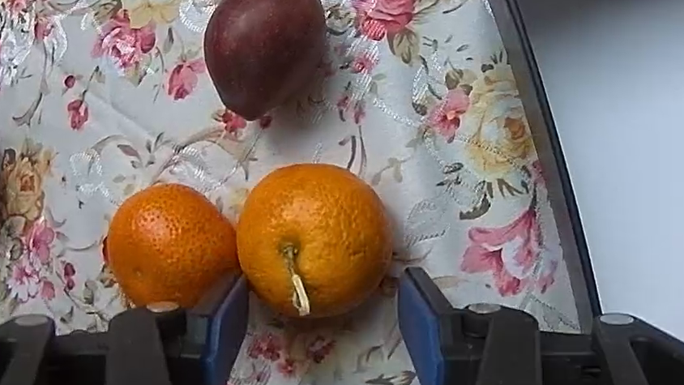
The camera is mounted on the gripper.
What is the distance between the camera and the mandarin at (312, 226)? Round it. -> 15 centimeters.
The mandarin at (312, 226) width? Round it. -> 4 centimeters.
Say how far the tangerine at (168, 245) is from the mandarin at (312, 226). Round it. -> 4 centimeters.
